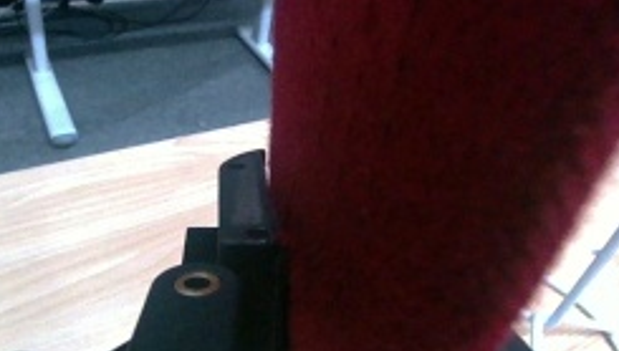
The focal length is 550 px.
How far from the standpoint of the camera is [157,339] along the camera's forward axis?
63mm

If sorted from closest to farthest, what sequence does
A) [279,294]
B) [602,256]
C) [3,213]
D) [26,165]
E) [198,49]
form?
[279,294] < [602,256] < [3,213] < [26,165] < [198,49]

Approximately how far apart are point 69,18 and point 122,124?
2.256ft

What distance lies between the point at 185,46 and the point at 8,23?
61.5 centimetres

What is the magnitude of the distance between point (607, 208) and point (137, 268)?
387 millimetres

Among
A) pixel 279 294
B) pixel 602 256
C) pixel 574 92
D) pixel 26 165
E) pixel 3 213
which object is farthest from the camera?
pixel 26 165

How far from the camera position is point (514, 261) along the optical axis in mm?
53

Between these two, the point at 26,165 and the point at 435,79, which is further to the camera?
the point at 26,165

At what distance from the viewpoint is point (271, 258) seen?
8.6cm

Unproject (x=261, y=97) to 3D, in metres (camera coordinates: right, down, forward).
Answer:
(-0.151, -0.239, 1.674)

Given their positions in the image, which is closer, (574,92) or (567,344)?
(574,92)

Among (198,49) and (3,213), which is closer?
(3,213)

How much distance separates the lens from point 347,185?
2.63 inches

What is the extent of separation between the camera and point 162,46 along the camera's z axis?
182.5cm

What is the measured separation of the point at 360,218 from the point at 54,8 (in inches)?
82.06

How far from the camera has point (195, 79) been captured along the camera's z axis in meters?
1.69

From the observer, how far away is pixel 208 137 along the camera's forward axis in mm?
470

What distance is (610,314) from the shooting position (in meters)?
0.40

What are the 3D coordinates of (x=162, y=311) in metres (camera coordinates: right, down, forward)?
(-0.019, 0.018, 0.068)

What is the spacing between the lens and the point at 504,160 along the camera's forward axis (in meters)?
0.05

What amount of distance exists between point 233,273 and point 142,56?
1804mm

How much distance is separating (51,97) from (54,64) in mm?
254

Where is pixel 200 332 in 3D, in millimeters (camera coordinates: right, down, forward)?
(-13, 19, 65)
